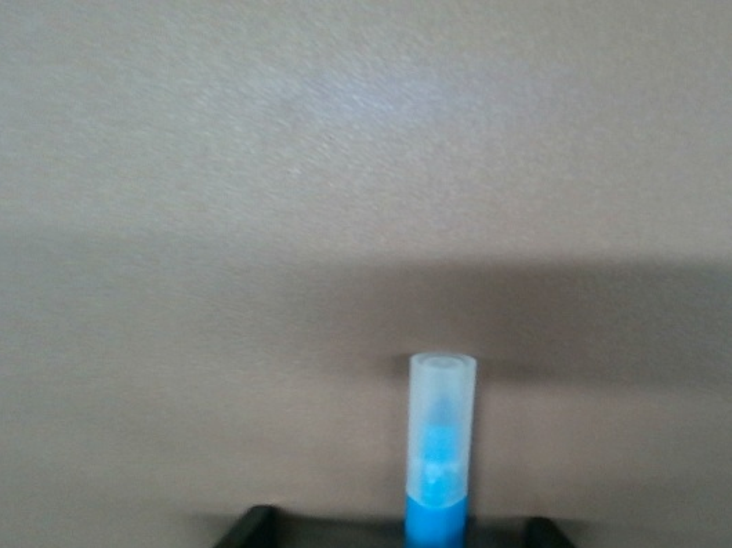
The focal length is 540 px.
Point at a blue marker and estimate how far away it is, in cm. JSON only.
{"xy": [442, 378], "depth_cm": 13.1}
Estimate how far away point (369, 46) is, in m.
0.121
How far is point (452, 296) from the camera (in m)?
0.132
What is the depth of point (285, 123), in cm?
12.6
